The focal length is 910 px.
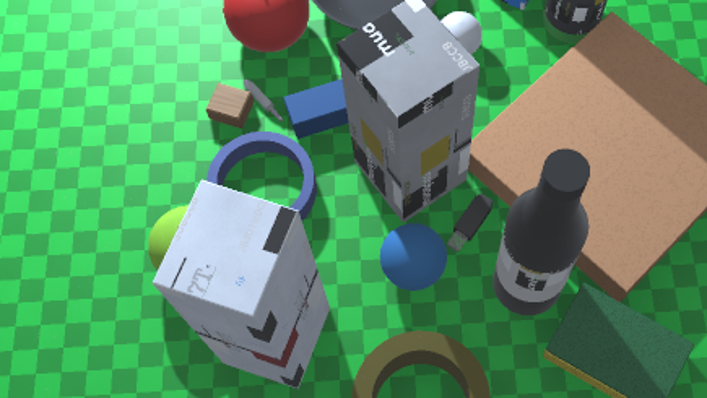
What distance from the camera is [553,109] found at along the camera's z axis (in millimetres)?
806

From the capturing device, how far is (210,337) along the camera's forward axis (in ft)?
2.216

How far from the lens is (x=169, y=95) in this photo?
0.877 metres

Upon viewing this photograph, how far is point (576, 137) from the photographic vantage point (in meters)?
0.793

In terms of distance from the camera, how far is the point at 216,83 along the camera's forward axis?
0.879 metres

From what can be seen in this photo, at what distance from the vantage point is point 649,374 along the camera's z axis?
71.3 cm

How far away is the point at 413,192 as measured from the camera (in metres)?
0.764

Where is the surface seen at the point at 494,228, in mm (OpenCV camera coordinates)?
(126, 26, 802)

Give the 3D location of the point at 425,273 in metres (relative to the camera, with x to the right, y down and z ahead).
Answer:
(0.059, 0.061, 0.742)

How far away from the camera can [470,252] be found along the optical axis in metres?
0.795

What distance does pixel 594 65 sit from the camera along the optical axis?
82.1cm
